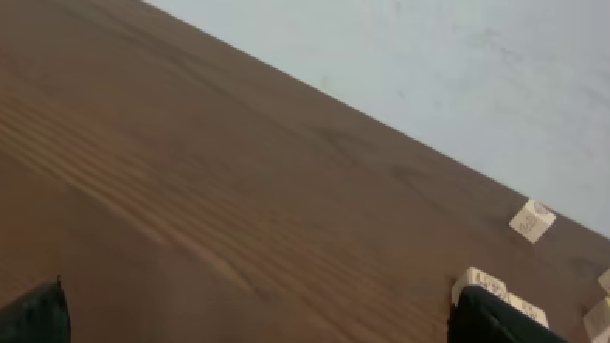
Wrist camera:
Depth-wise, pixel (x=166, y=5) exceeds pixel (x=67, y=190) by 11.1 inches.
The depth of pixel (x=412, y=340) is 14.3 inches.
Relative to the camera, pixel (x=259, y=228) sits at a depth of 15.0 inches.
